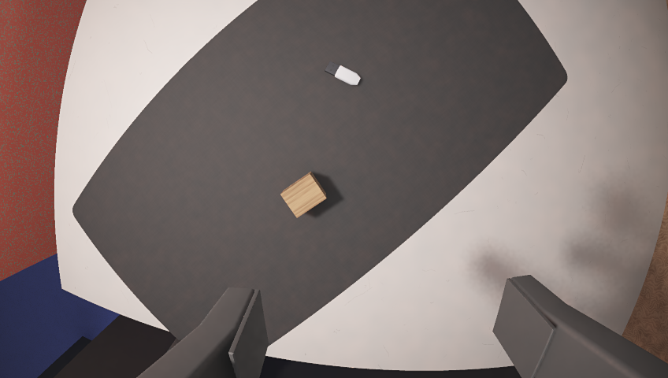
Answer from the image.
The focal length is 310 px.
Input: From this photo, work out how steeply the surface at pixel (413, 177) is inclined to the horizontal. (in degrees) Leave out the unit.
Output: 0
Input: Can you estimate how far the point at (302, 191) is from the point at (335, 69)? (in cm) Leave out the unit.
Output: 13.1
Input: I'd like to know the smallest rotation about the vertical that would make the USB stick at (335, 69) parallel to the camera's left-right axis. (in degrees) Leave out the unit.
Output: 27
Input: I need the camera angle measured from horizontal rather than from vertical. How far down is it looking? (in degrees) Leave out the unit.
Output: 82
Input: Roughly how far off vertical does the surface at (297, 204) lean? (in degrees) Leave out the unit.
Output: 90
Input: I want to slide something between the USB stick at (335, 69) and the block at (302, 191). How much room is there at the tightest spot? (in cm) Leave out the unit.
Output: 10.1
